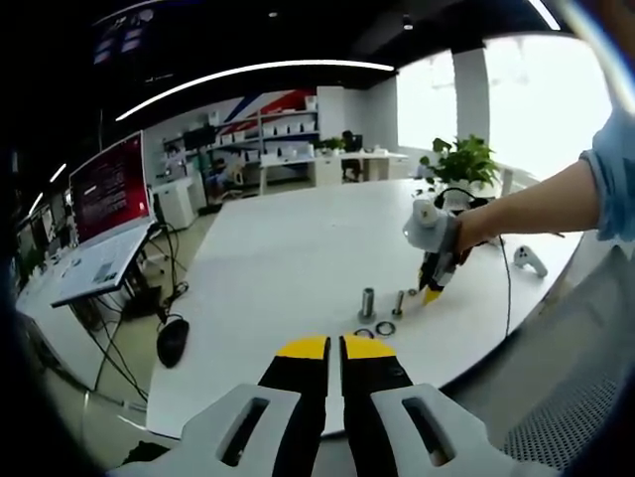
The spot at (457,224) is 17.8cm above the tabletop.
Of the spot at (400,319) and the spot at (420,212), the spot at (420,212) is higher.
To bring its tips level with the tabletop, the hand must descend 19.5cm.
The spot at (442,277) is 8.5cm above the tabletop.
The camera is 29.9cm above the tabletop.
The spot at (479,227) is 18.2cm above the tabletop.
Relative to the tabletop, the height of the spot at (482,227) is 18.3cm.
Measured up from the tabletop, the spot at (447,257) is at 12.2cm.
